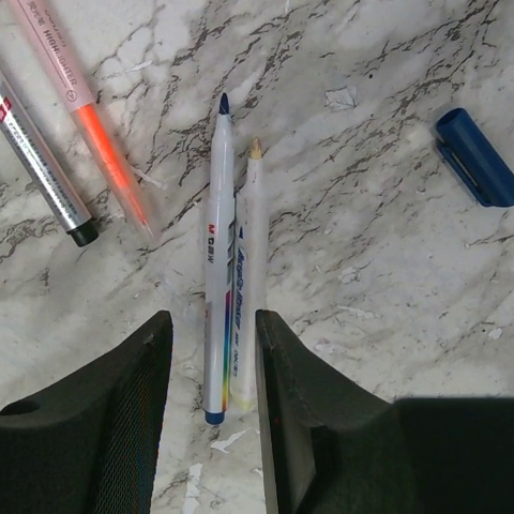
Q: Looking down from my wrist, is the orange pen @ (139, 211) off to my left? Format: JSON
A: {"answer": true}
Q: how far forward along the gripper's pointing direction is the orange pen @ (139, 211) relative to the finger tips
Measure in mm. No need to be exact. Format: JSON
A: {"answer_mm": 45}
